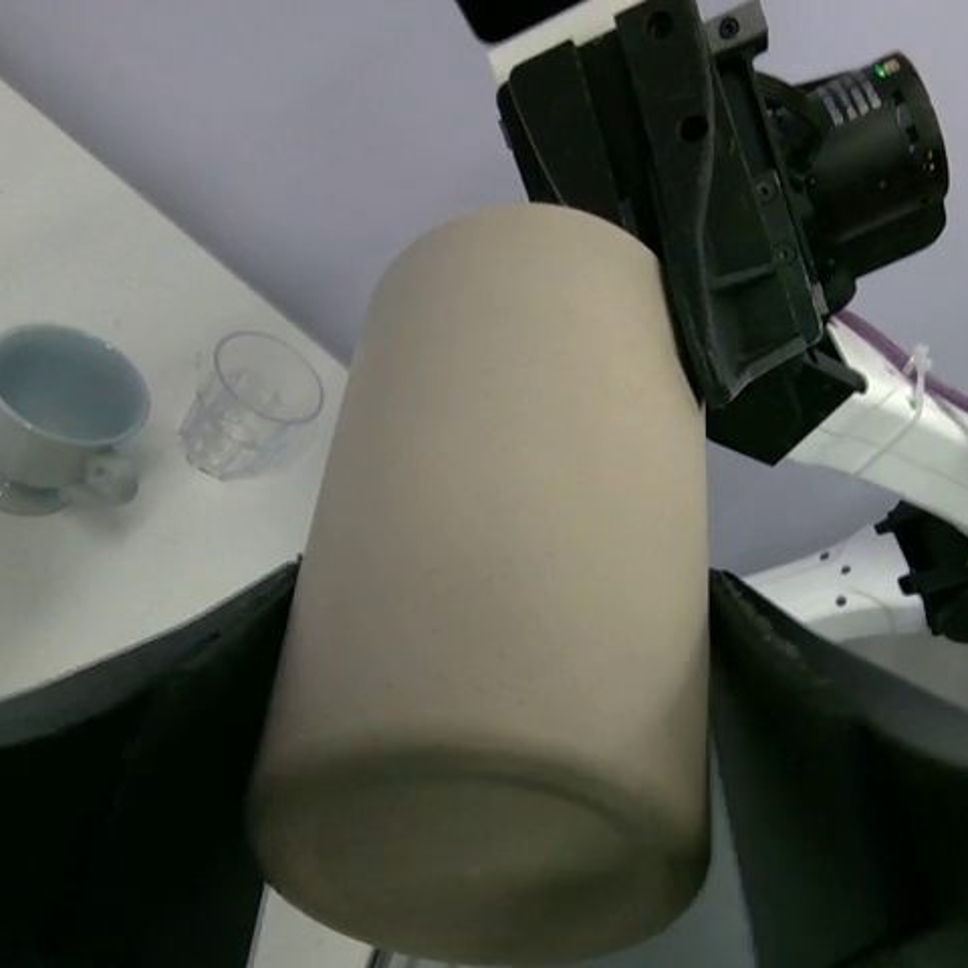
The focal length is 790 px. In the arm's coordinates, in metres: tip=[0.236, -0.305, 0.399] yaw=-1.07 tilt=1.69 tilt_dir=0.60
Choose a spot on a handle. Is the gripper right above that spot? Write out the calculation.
Handle: pixel (111, 482)
Where the gripper would land: (510, 582)
Gap right in the image ≈ -0.071 m
Gap up in the image ≈ 0.234 m
Image right, in the arm's axes = (cos(yaw), sin(yaw)) = (cos(-1.07), sin(-1.07)) = (0.480, -0.877)
Image up, in the arm's axes = (-sin(yaw), cos(yaw)) = (0.877, 0.480)
Move = gap right × image right + gap up × image up = -0.071 × (0.480, -0.877) + 0.234 × (0.877, 0.480) = (0.171, 0.175) m
Goal = tip + move = (0.236, -0.305) + (0.171, 0.175) = (0.407, -0.130) m
Length of the move = √(0.171² + 0.175²) = 0.245 m
Lined up (within 0.02 m)? 0.245 ≥ 0.02, so no
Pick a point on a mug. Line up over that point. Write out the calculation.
Mug: pixel (63, 398)
Where the gripper would land: (510, 582)
Gap right in the image ≈ -0.120 m
Gap up in the image ≈ 0.290 m
Image right, in the arm's axes = (cos(yaw), sin(yaw)) = (cos(-1.07), sin(-1.07)) = (0.480, -0.877)
Image up, in the arm's axes = (-sin(yaw), cos(yaw)) = (0.877, 0.480)
Move = gap right × image right + gap up × image up = -0.120 × (0.480, -0.877) + 0.290 × (0.877, 0.480) = (0.197, 0.244) m
Goal = tip + move = (0.236, -0.305) + (0.197, 0.244) = (0.433, -0.061) m
Length of the move = √(0.197² + 0.244²) = 0.314 m
Lined up before moving (within 0.02 m)? 0.314 ≥ 0.02, so no
